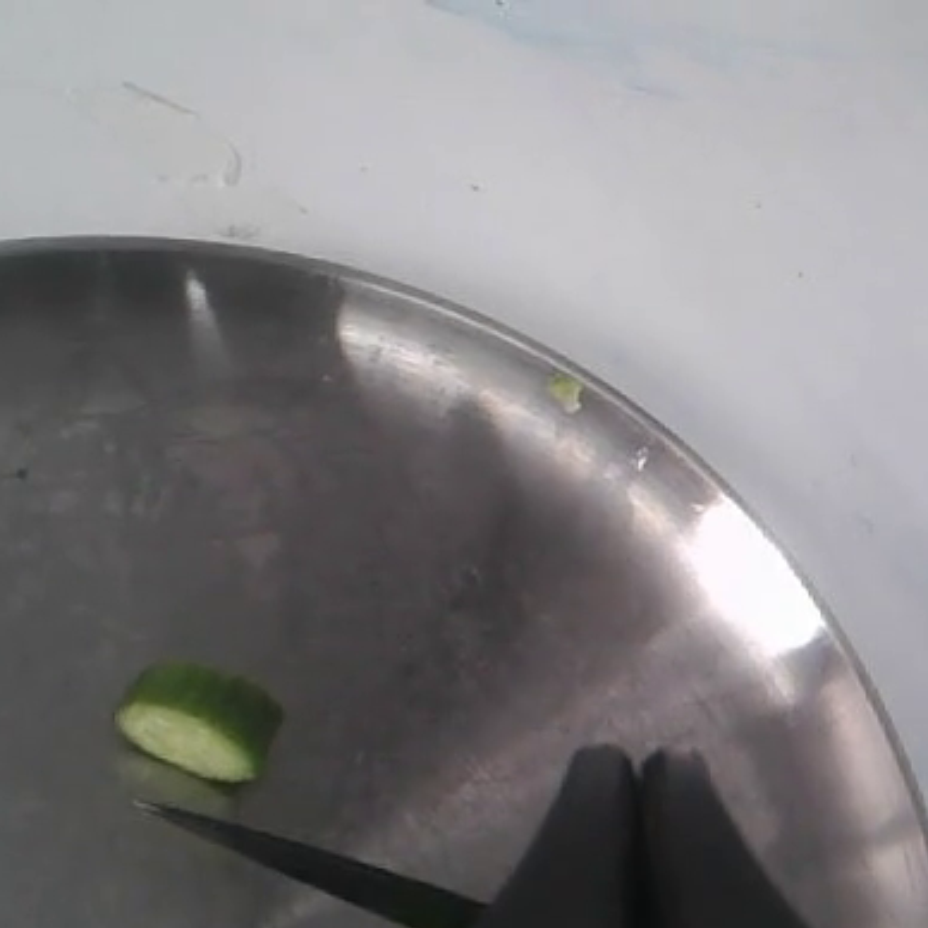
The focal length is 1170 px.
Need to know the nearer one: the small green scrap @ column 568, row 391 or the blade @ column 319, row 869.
The blade is closest.
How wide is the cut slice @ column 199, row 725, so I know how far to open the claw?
2.4 centimeters
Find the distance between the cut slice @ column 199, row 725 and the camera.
Somewhere near 19.3 centimeters.
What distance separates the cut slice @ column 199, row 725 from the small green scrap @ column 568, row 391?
Close to 11.4 centimeters.
